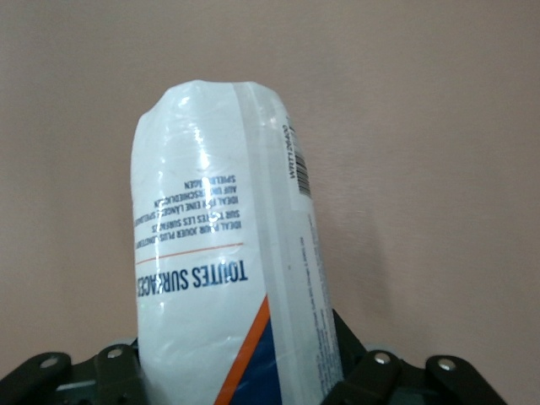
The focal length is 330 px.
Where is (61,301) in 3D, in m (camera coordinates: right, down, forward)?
(-0.129, 0.058, 0.198)

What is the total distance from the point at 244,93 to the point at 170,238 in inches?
2.27

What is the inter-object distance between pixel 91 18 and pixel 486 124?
27.0cm

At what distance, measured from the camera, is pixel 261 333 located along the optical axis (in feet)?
0.327

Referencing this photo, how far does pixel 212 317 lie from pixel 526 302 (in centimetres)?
14.6

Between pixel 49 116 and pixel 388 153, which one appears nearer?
pixel 388 153

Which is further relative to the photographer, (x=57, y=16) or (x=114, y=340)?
(x=57, y=16)

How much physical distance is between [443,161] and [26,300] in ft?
0.851

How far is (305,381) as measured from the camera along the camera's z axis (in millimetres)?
101

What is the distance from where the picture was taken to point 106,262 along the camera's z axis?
0.647 feet

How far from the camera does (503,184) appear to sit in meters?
0.162

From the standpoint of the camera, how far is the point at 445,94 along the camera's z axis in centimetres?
17.6

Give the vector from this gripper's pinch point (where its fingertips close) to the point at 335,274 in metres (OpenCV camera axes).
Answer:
(0.043, -0.027, 0.006)

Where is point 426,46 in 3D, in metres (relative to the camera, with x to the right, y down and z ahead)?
(0.087, -0.090, 0.184)

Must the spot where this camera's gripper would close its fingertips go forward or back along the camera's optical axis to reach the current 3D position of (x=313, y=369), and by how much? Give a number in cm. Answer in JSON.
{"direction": "back", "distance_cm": 6.1}

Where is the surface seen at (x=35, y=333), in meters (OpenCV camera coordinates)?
(-0.144, 0.078, 0.197)

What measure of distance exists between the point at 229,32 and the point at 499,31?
157 mm

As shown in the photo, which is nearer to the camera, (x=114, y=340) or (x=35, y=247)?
(x=114, y=340)

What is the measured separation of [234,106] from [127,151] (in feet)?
0.405

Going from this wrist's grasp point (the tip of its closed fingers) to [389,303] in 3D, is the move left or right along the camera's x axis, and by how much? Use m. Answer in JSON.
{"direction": "right", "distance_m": 0.069}

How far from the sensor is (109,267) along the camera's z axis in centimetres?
19.6

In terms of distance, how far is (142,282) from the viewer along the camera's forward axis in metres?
0.110

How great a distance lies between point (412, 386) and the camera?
0.103 metres

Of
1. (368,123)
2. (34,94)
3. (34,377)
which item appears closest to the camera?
(34,377)

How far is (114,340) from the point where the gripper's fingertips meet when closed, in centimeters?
8.5

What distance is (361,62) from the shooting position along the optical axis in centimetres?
19.0

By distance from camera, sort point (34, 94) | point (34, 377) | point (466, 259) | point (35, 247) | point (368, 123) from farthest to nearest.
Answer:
point (34, 94), point (35, 247), point (368, 123), point (466, 259), point (34, 377)
